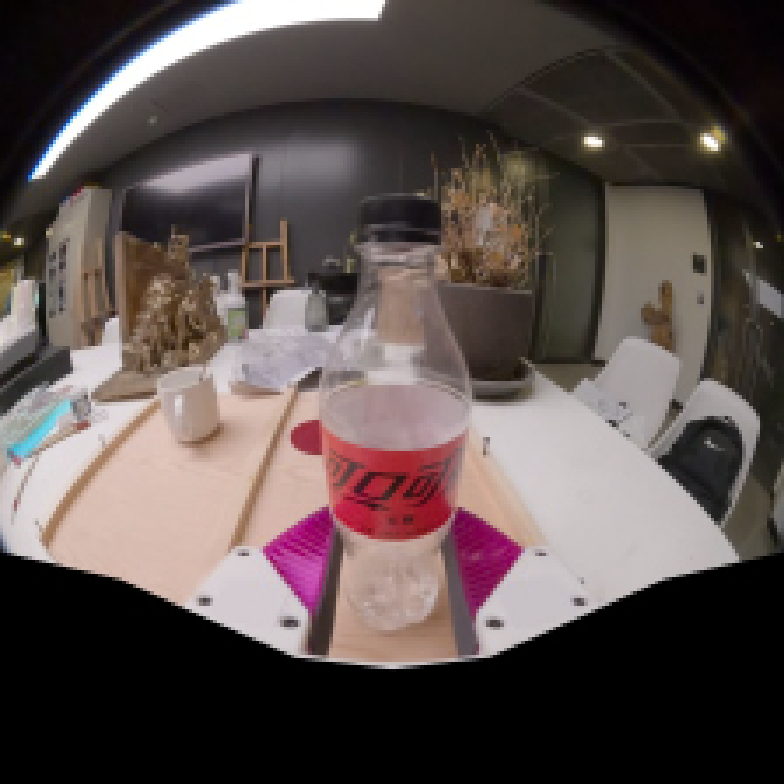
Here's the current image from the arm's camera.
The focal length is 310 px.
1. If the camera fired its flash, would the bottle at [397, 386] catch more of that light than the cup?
yes
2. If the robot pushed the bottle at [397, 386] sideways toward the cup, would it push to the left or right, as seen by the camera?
left
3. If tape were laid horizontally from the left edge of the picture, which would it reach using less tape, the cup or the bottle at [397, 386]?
the cup
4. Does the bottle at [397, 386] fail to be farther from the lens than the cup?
yes
